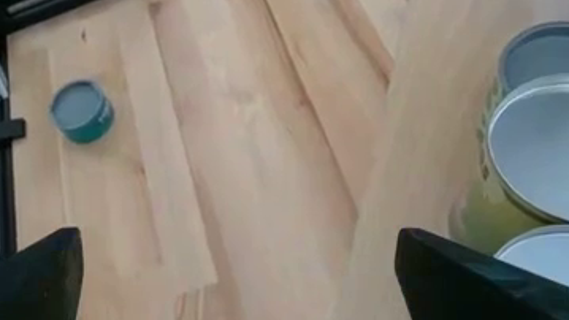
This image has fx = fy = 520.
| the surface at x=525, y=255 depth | 20.8 cm |
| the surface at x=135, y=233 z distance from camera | 48.9 cm |
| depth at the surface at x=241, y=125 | 53.4 cm |
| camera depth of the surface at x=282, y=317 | 44.1 cm |
